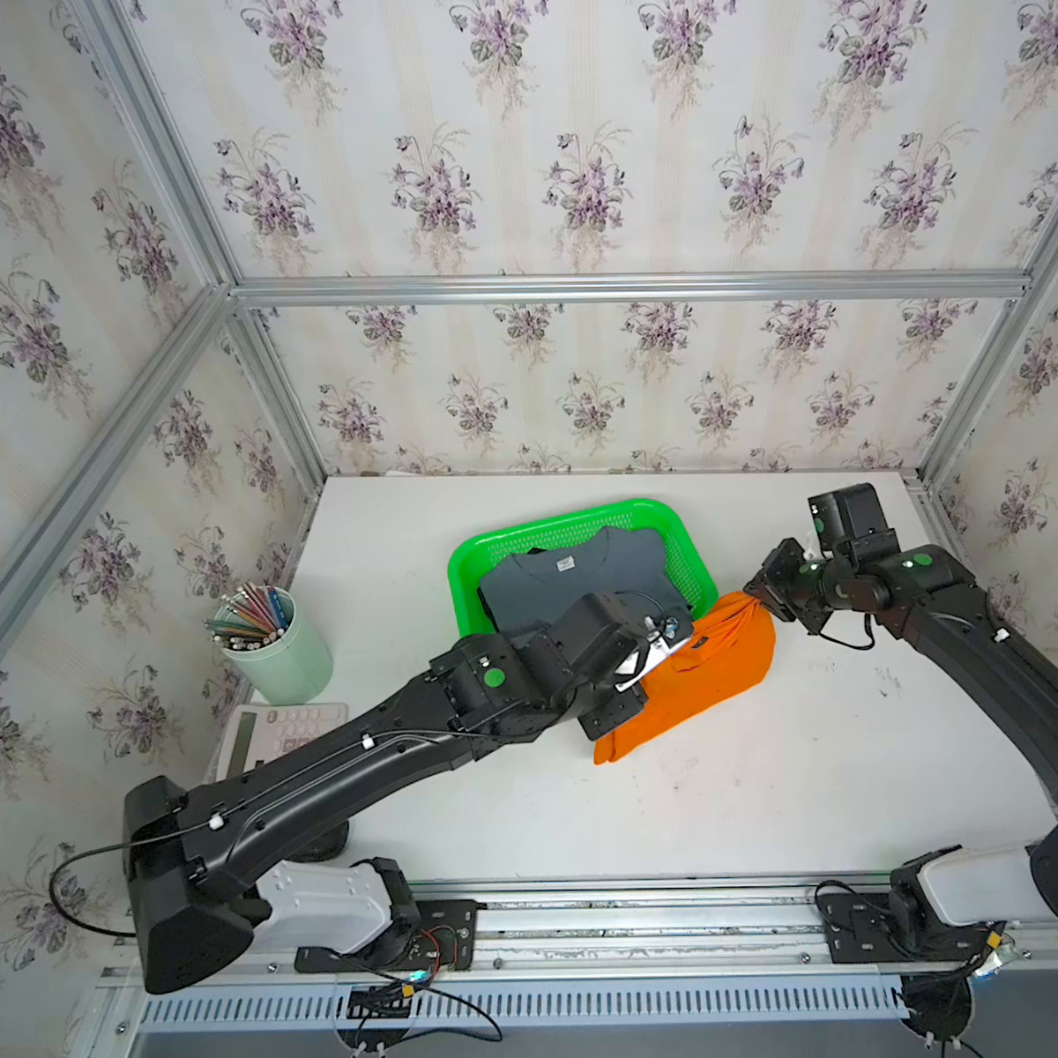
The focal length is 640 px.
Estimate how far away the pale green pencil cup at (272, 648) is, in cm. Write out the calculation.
Endpoints: (238, 668), (306, 629)
True size: about 9.9 cm
Apparent size = sqrt((306 - 238)^2 + (668 - 629)^2) = 78 px
Depth = focal length * true size / apparent size = 640 * 9.9 / 78 = 81.2 cm
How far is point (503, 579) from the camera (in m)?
1.03
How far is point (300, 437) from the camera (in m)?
1.17
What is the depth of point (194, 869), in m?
0.39
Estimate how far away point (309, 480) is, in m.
1.24
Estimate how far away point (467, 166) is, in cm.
86.6
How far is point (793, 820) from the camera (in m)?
0.86
